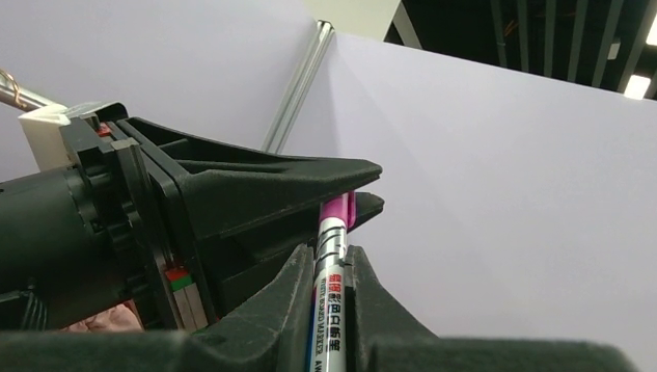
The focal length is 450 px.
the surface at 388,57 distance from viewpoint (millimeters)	910
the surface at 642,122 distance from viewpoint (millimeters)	682
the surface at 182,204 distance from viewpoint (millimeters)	136
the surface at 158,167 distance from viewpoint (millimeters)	147
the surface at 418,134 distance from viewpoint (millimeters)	843
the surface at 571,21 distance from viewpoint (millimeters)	2582
